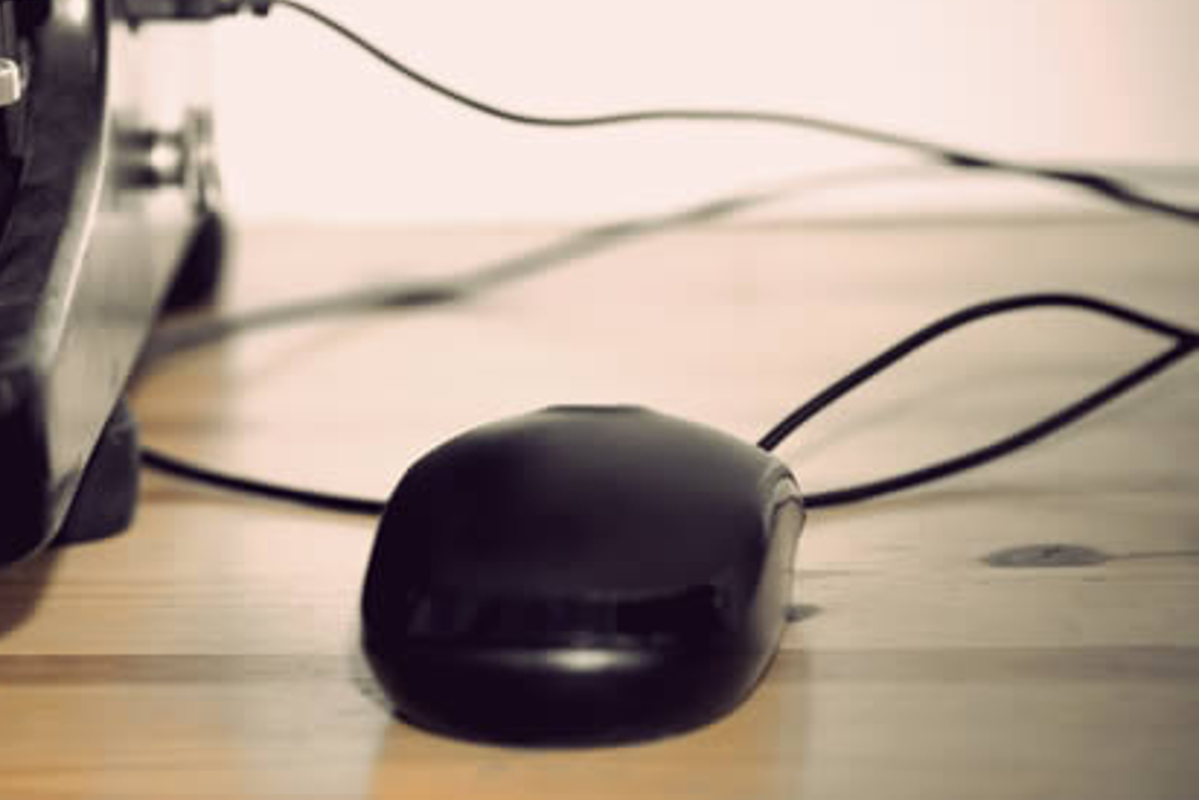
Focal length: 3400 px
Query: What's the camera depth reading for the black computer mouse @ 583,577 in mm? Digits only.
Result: 450
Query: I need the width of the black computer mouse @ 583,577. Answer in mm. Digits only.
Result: 60
